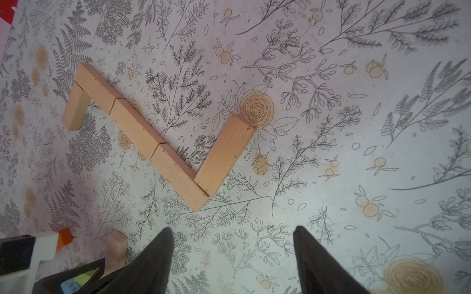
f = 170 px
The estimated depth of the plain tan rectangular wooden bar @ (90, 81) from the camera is 244 millimeters.
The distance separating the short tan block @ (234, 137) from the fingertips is 99 millimeters.
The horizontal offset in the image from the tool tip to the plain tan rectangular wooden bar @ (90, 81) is 212 millimeters left.
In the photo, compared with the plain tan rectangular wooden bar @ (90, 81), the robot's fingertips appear lower.
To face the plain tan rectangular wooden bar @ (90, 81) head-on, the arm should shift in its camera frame up.
